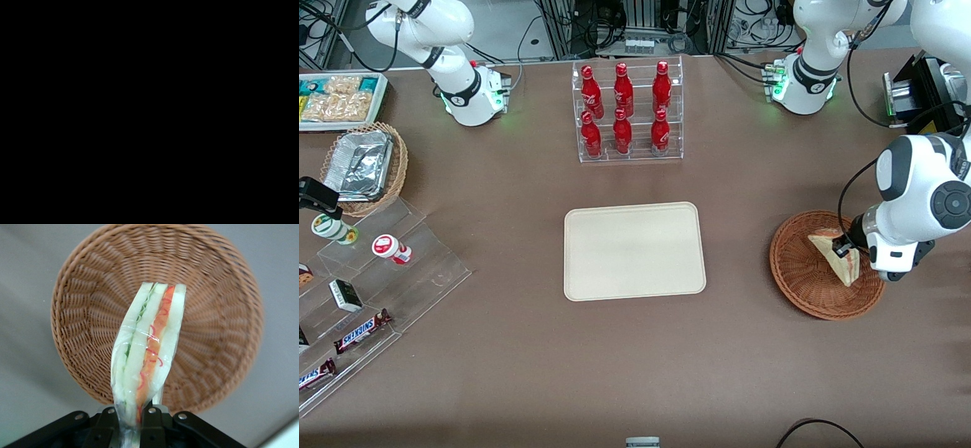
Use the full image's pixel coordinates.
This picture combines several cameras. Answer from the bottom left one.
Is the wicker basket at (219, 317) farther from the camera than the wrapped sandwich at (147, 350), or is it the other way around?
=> the wicker basket
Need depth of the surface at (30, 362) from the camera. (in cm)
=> 35.3 cm
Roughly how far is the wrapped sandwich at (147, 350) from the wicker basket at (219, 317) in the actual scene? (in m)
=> 0.173 m
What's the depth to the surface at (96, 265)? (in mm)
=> 254 mm
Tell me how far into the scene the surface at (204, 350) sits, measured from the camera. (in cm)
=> 29.3 cm
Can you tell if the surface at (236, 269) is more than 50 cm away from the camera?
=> nope
